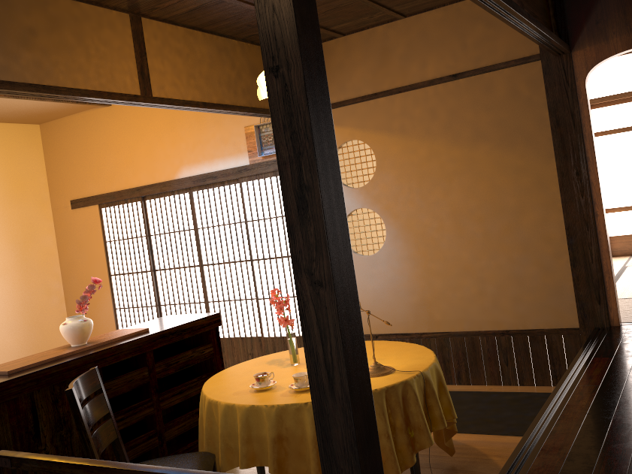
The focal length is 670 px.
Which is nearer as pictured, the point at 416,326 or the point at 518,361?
the point at 518,361

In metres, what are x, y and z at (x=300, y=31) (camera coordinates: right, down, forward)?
(-0.03, -0.46, 1.49)

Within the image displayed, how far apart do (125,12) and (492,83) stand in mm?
2748

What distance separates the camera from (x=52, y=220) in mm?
7828

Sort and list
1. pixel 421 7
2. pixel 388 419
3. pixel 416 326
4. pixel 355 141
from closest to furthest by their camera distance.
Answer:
pixel 388 419
pixel 421 7
pixel 416 326
pixel 355 141

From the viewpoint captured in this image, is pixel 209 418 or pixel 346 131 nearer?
pixel 209 418

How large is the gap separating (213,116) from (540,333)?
3593 mm

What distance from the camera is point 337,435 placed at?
154 cm

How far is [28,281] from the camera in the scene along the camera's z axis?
7493mm

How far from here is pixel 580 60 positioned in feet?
15.7

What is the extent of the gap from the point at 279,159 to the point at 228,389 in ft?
7.53

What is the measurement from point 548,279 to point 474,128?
1286mm

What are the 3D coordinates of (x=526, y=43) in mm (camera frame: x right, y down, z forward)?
(1571, -1448, 4954)

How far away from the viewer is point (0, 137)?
24.1 ft

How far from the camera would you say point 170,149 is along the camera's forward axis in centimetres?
681

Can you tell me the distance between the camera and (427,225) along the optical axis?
5497 mm

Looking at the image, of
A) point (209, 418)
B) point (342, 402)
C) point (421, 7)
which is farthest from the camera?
point (421, 7)

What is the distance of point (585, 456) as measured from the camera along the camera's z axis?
2722 mm

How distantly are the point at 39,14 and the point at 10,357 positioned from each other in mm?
4673

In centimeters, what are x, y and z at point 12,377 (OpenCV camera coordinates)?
(-150, 69, 328)

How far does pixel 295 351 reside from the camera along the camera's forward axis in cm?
392

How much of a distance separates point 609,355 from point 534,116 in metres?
1.84

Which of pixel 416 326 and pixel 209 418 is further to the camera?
pixel 416 326
